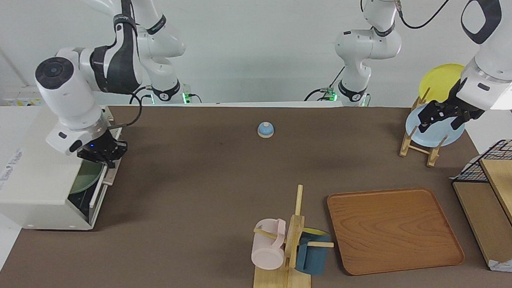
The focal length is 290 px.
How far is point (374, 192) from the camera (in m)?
1.002
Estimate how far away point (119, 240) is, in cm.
89.9
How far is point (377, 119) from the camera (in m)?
1.209
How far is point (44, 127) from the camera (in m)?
0.883
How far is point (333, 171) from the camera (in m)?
1.059
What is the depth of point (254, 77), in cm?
188.6
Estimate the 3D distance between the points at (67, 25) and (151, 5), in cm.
88.0
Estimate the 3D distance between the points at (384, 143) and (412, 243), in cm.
40.1
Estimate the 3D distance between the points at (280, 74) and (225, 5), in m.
0.536
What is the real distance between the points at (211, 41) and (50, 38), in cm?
86.8
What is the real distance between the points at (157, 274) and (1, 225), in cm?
53.3
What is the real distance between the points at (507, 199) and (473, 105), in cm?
43.6
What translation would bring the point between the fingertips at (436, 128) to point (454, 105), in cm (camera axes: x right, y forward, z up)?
-2.9, -11.3, 3.8
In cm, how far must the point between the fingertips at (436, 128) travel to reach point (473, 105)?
20.5
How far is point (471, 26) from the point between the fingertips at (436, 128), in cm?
27.0
